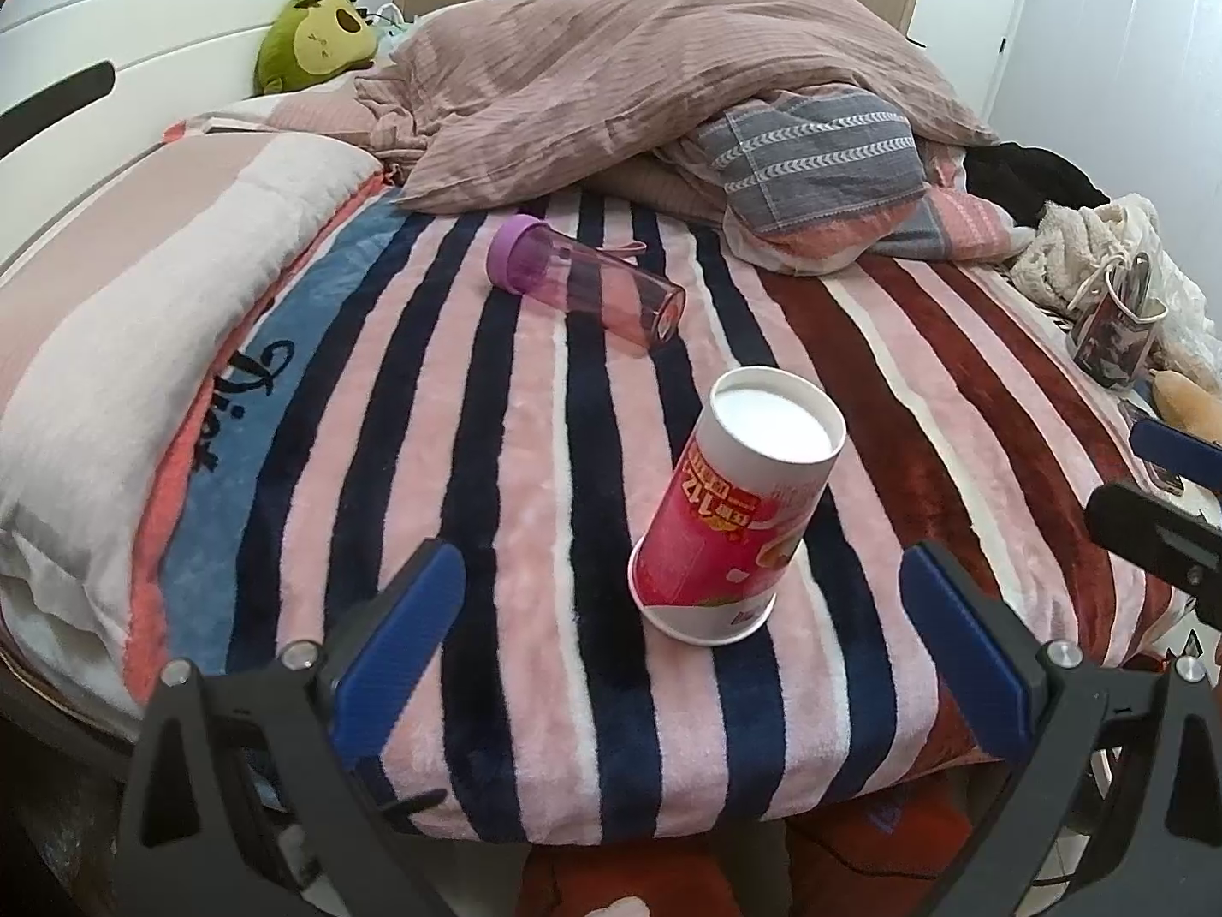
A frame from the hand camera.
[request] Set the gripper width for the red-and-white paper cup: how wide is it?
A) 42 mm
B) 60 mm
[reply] B
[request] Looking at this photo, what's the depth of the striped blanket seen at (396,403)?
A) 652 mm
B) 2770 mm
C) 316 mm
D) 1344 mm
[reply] C
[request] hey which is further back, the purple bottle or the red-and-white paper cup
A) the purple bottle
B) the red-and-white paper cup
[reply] A
